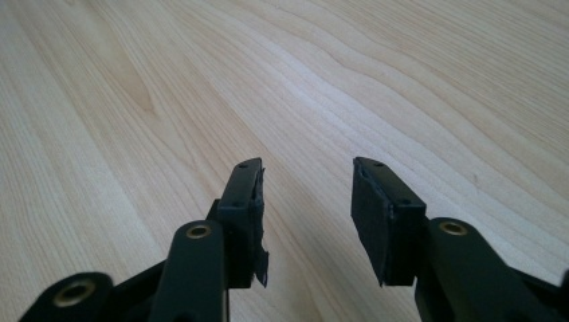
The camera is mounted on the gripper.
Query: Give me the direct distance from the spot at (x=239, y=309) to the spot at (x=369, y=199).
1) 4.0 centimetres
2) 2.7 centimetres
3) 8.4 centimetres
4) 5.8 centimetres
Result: 3
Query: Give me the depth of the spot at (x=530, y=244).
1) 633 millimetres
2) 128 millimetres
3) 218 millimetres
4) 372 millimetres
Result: 2
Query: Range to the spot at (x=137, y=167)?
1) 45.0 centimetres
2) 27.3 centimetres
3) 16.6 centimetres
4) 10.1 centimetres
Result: 3
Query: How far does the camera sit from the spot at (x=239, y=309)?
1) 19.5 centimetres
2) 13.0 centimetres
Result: 2
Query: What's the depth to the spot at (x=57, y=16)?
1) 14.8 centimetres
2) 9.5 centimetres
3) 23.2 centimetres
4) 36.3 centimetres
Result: 3
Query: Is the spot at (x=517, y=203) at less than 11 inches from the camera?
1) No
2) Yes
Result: 2
